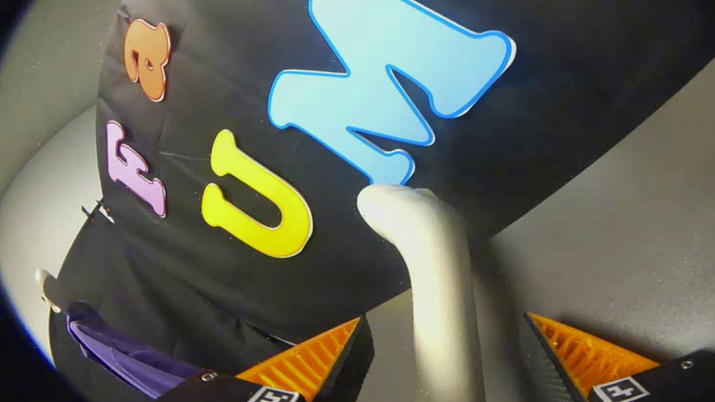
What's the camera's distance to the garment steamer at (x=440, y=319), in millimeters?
140
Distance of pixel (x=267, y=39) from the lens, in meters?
0.433
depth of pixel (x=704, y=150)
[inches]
3.0
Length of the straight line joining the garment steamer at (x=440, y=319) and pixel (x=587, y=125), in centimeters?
36.4
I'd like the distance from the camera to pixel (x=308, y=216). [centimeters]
61.8
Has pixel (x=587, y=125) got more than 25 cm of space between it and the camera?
Yep.
